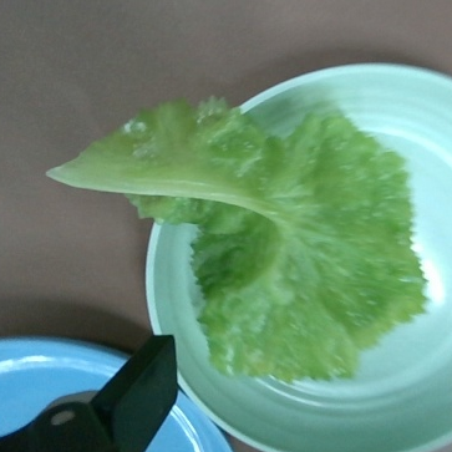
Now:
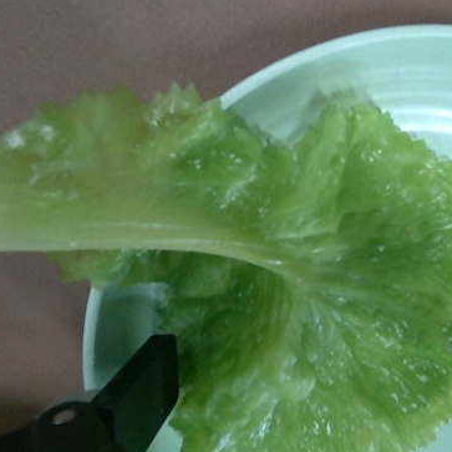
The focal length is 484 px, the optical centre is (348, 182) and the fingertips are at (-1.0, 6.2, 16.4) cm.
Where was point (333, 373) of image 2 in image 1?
[307, 291]
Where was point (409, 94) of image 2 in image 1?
[366, 105]
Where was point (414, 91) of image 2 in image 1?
[369, 104]
